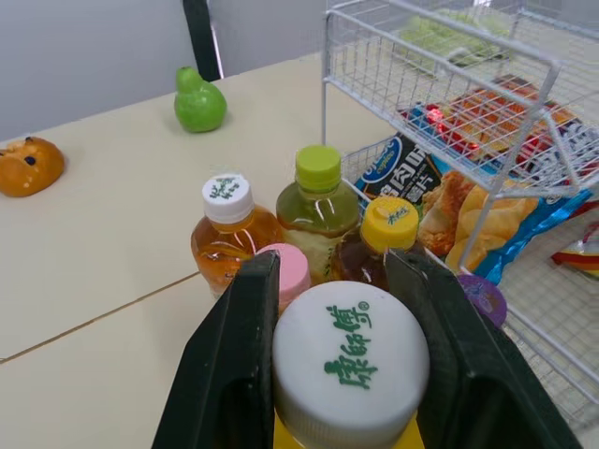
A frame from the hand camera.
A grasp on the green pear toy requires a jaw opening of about 0.071 m.
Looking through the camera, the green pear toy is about 0.515 m away.
